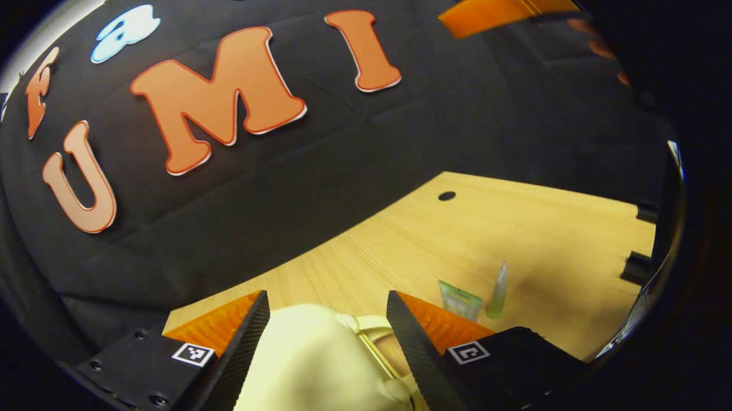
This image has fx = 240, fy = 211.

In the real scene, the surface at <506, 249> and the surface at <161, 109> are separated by 82.1 cm, point to point.
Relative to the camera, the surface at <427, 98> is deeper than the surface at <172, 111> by 28.9 cm.
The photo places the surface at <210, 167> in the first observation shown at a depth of 46.0 cm.
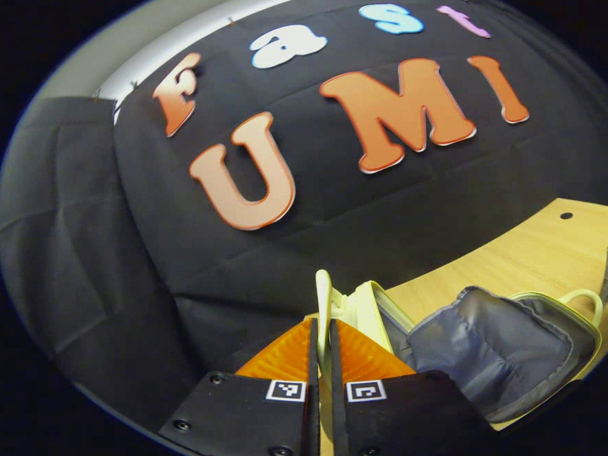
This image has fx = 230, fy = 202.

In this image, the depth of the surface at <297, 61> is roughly 41.7 cm.
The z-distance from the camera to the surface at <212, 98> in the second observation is 49.3 cm.
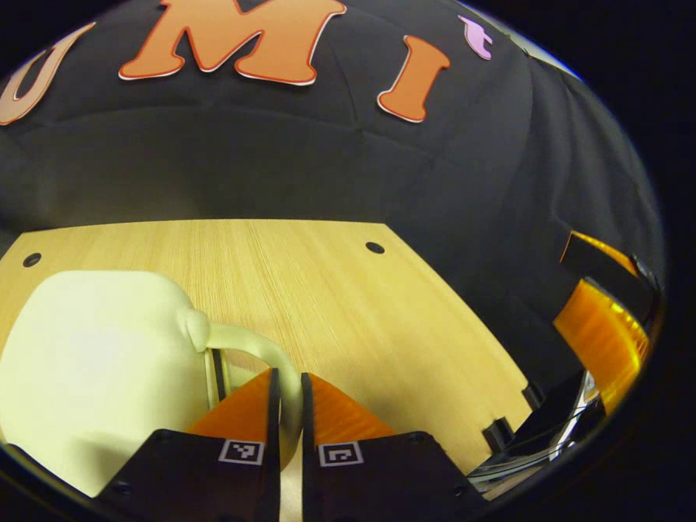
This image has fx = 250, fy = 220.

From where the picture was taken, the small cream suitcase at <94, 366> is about 8.0 cm away.
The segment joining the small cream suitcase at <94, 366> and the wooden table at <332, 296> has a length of 42.5 cm.
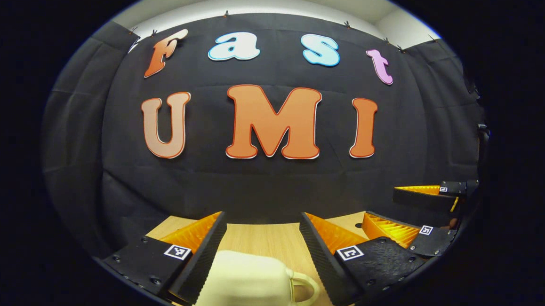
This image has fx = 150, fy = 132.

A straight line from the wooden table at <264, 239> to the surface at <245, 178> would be 34.0 cm long.
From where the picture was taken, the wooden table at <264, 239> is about 58.9 cm away.
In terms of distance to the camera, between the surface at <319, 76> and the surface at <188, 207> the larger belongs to the surface at <188, 207>.
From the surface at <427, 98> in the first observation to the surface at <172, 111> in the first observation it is 70.8 cm.
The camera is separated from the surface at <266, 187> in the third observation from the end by 54.4 cm.
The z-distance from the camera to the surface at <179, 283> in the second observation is 67.1 cm.
